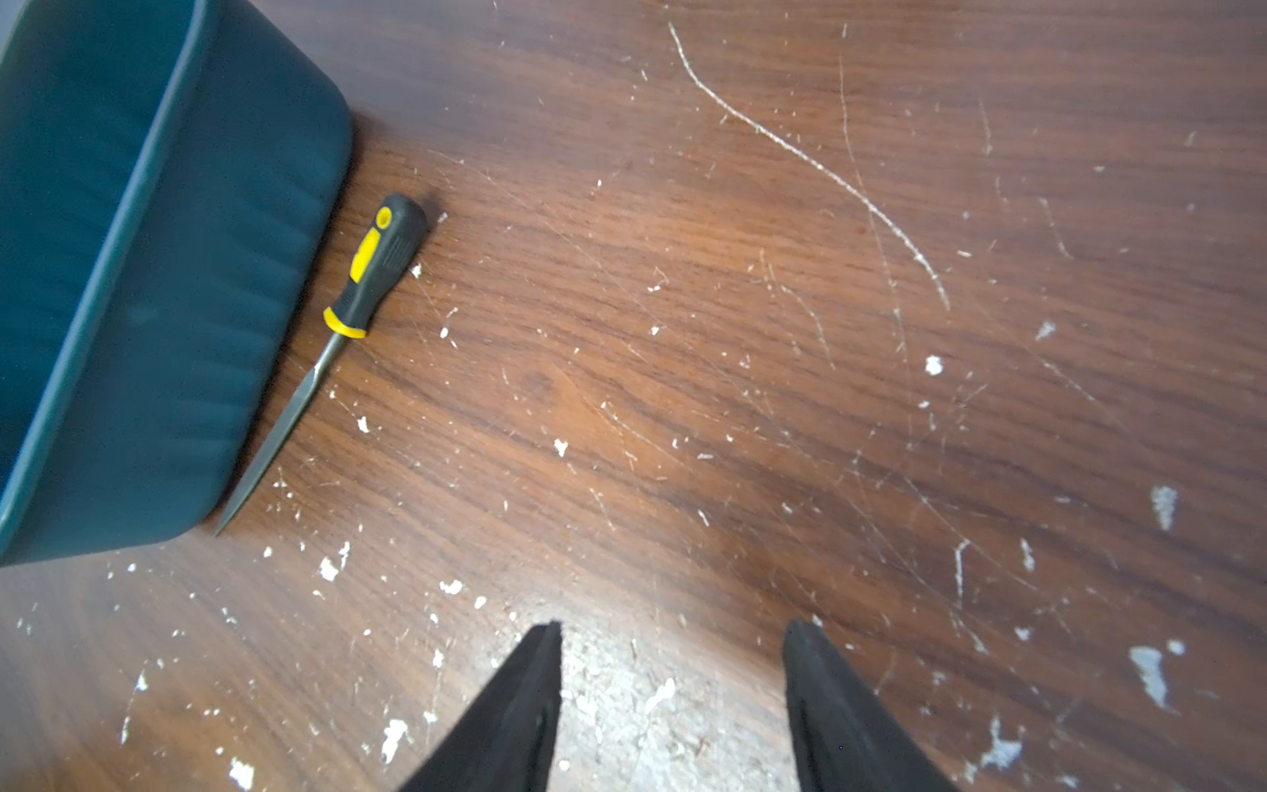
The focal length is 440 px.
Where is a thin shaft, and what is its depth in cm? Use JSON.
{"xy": [305, 391], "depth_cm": 21.0}
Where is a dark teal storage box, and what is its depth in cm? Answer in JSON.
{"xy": [178, 127], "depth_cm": 15.8}
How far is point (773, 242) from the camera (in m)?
0.153
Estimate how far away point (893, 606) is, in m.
0.124
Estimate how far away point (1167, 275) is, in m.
0.118
